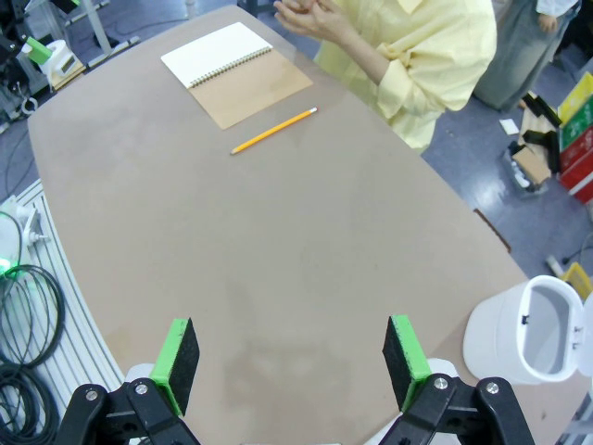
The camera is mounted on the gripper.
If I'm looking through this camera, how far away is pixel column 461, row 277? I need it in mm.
around 481 millimeters
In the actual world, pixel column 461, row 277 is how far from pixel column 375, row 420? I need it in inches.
around 9.9 inches
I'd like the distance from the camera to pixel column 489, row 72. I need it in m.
around 1.642 meters
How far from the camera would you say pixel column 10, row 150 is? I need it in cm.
around 165.1 centimeters
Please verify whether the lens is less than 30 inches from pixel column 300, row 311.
yep
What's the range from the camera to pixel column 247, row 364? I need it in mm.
around 419 millimeters
